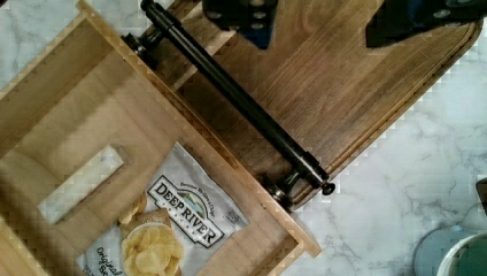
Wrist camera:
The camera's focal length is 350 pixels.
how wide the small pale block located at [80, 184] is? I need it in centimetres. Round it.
3 centimeters.
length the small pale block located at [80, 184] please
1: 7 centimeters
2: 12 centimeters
2
